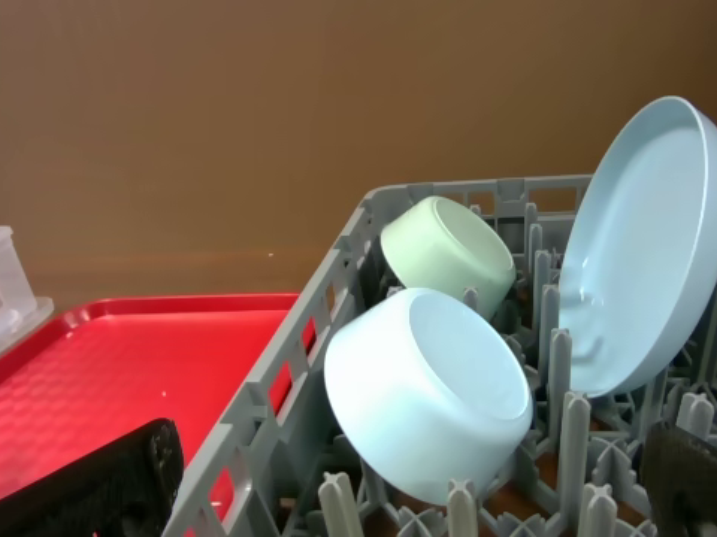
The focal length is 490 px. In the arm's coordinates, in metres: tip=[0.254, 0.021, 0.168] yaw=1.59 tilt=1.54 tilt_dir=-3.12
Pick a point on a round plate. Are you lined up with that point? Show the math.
Round plate: at (653, 217)
Going straight down, the gripper lands: below the image
Error right in the image ≈ 0.155 m
Error up in the image ≈ 0.232 m
Image right, in the arm's axes = (cos(yaw), sin(yaw)) = (cos(1.59), sin(1.59)) = (-0.019, 1.000)
Image up, in the arm's axes = (-sin(yaw), cos(yaw)) = (-1.000, -0.019)
Move = error right × image right + error up × image up = 0.155 × (-0.019, 1.000) + 0.232 × (-1.000, -0.019) = (-0.235, 0.151) m
New position = tip + move = (0.254, 0.021) + (-0.235, 0.151) = (0.019, 0.172) m
Length of the move = √((-0.235)² + 0.151²) = 0.279 m
Lined up (within 0.02 m)? 0.279 ≥ 0.02, so no
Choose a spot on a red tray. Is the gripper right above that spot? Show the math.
Red tray: at (136, 360)
Going straight down, the gripper lands: below the image
Error right in the image ≈ -0.274 m
Error up in the image ≈ 0.291 m
Image right, in the arm's axes = (cos(yaw), sin(yaw)) = (cos(1.59), sin(1.59)) = (-0.019, 1.000)
Image up, in the arm's axes = (-sin(yaw), cos(yaw)) = (-1.000, -0.019)
Move = error right × image right + error up × image up = -0.274 × (-0.019, 1.000) + 0.291 × (-1.000, -0.019) = (-0.286, -0.280) m
New position = tip + move = (0.254, 0.021) + (-0.286, -0.280) = (-0.032, -0.259) m
Length of the move = √((-0.286)² + (-0.280)²) = 0.400 m
Lined up (within 0.02 m)? 0.400 ≥ 0.02, so no
